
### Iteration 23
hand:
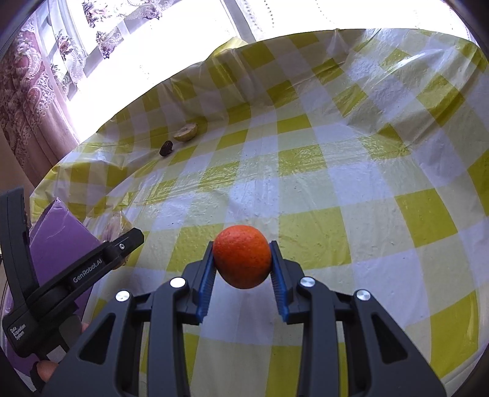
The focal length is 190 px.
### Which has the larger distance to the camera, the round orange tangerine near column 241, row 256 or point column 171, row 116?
point column 171, row 116

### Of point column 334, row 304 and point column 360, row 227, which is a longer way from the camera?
point column 360, row 227

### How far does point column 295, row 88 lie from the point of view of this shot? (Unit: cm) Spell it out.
thirty-four centimetres


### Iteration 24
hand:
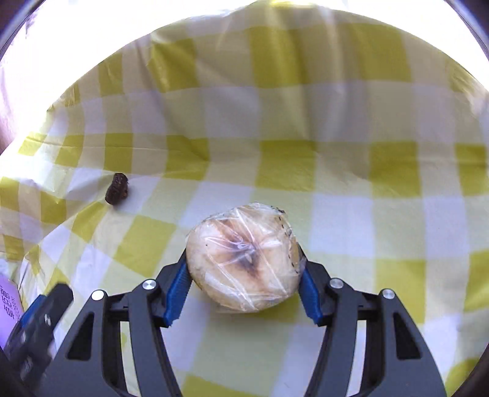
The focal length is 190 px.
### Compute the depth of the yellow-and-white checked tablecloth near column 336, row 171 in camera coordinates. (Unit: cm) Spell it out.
sixteen centimetres

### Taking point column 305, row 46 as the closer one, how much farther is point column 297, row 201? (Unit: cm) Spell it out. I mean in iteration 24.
seven centimetres


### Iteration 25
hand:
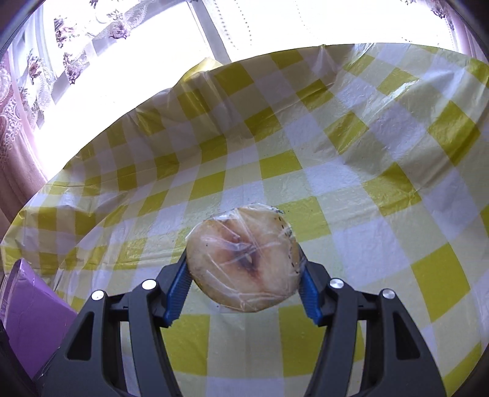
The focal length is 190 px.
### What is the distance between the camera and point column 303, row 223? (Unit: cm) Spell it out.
eighteen centimetres


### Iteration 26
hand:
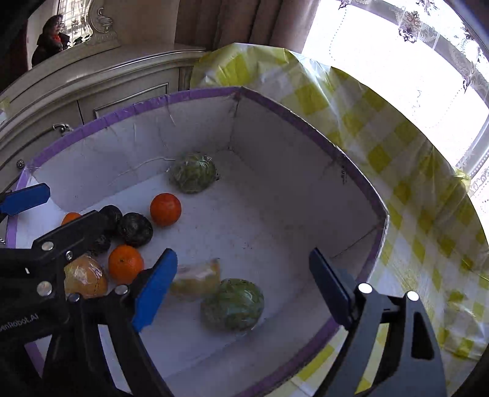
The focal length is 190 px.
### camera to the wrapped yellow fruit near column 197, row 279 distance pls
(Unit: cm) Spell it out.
fifteen centimetres

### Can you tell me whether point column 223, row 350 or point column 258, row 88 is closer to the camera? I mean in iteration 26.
point column 223, row 350

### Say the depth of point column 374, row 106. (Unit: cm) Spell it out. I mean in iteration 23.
twenty centimetres

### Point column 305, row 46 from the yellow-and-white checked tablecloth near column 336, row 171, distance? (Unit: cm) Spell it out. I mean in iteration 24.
eleven centimetres

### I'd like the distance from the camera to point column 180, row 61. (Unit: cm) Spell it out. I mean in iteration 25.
thirty-nine centimetres

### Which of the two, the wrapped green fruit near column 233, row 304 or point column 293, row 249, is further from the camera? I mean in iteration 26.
point column 293, row 249

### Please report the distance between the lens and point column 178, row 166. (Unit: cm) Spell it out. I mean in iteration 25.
thirty-nine centimetres

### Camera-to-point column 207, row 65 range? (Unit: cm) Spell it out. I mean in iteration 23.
thirty-four centimetres

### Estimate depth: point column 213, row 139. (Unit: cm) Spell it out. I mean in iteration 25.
thirty-eight centimetres

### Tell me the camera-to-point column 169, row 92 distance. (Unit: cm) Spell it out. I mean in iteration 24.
fifteen centimetres

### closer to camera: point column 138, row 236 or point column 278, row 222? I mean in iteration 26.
point column 138, row 236

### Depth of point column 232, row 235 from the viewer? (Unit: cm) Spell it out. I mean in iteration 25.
ten centimetres

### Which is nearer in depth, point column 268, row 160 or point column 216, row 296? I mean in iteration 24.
point column 216, row 296

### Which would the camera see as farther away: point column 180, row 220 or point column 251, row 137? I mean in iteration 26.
point column 251, row 137

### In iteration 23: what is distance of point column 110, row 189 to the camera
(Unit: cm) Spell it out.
forty-one centimetres

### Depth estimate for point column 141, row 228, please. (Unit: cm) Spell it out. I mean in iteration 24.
seventeen centimetres

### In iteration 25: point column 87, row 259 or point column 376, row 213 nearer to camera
point column 376, row 213

